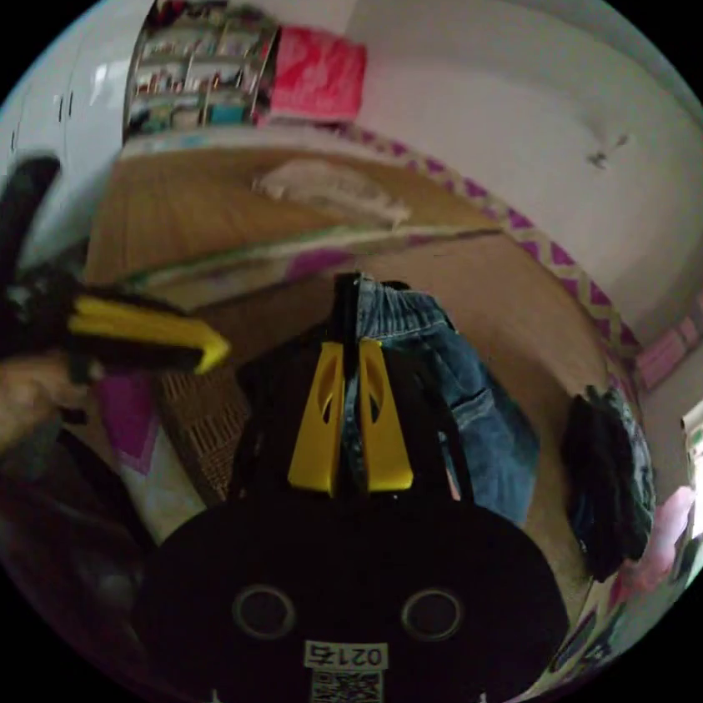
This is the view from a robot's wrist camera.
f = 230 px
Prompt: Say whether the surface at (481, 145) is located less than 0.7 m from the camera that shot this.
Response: Nope.

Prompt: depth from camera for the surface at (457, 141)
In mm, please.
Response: 1357

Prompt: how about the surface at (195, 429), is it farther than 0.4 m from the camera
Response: Nope.

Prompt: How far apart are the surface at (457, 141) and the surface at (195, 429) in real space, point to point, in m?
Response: 2.379

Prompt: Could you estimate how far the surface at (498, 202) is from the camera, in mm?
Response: 1407

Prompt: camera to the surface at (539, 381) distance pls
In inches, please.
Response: 18.8

